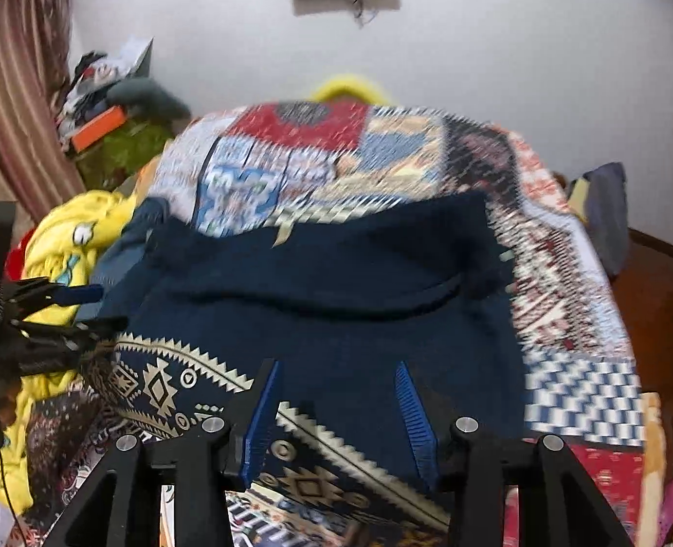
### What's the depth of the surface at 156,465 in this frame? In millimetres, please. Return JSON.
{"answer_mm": 58}

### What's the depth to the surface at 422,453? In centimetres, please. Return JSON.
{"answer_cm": 7.2}

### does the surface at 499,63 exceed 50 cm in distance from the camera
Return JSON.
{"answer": true}

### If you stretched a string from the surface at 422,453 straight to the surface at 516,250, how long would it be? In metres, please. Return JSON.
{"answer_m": 0.350}

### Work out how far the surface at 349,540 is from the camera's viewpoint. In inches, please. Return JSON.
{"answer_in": 5.4}

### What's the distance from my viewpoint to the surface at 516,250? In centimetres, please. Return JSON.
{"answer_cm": 34.0}

